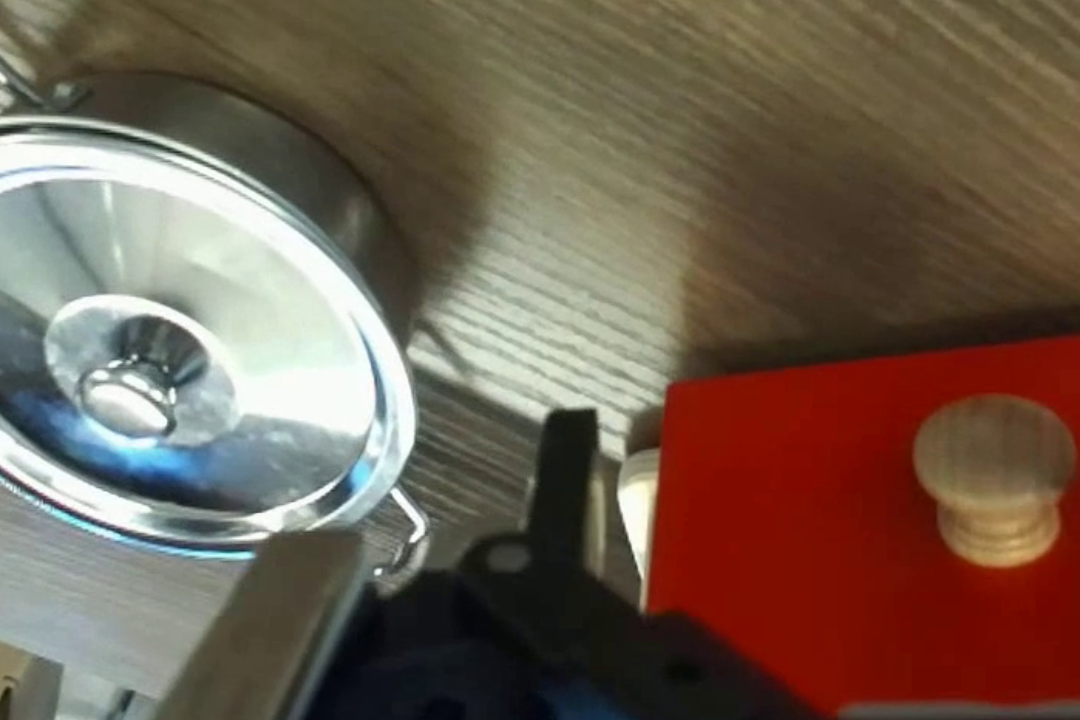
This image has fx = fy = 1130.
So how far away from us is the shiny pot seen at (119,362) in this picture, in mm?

202 millimeters.

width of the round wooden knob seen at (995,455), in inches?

0.9 inches.

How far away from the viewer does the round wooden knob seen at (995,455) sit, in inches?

6.9 inches.

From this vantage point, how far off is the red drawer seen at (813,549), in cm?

18.6 centimeters.

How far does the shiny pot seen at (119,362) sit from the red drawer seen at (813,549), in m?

0.127 meters.

